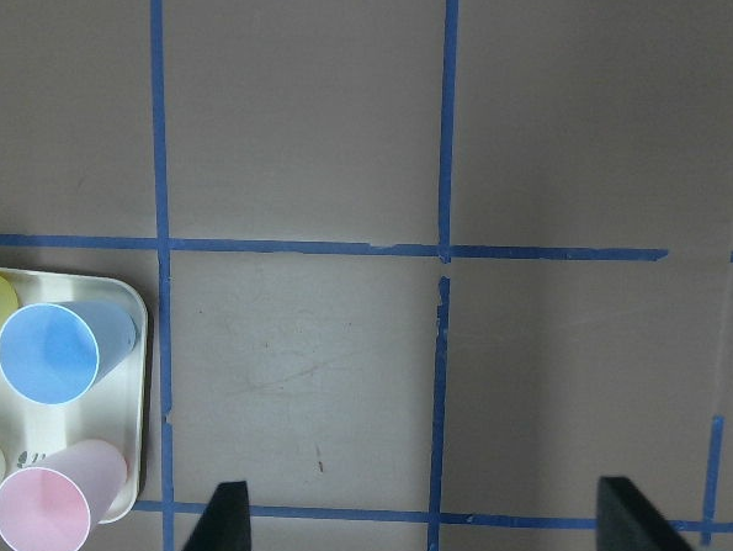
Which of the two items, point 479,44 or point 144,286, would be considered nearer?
point 479,44

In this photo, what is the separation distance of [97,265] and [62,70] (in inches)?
6.44

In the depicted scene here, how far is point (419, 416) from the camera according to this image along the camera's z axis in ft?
1.637

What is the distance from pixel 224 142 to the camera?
48.0cm

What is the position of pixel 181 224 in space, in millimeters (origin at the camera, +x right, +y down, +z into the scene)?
(-157, -43, 490)

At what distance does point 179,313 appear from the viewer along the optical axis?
0.499 meters

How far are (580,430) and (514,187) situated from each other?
0.718 feet

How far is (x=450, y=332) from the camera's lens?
0.489 m

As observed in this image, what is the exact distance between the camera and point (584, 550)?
50.5 cm

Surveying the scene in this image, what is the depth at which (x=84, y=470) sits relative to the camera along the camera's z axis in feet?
1.496

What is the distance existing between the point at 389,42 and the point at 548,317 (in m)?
0.263

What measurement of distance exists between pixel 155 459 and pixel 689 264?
0.493 metres

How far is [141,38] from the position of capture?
47.4 centimetres

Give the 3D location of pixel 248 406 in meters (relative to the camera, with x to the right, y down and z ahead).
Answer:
(-0.105, 0.116, 0.505)

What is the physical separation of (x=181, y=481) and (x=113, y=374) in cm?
11.4

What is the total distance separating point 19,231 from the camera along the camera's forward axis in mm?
497

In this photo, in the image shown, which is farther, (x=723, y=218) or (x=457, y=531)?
(x=457, y=531)

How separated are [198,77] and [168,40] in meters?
0.038

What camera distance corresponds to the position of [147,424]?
1.677ft

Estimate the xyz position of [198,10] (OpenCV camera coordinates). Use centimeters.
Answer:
(-13.6, -21.5, 46.9)

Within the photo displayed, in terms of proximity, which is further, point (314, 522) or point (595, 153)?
point (314, 522)
